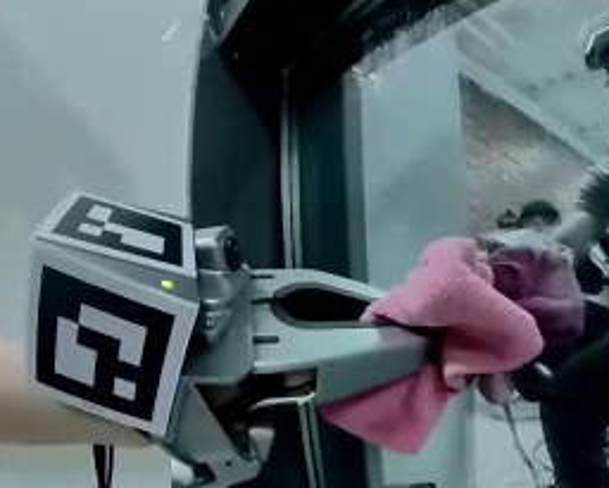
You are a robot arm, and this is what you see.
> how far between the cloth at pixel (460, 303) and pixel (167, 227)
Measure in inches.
5.7 inches.
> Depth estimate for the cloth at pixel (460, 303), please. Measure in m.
0.147 metres.
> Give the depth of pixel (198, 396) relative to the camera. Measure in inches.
5.7 inches.
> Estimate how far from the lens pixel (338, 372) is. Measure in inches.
6.6 inches.
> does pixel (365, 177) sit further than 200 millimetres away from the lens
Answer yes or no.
Yes.
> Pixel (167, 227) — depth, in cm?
18.7 centimetres.
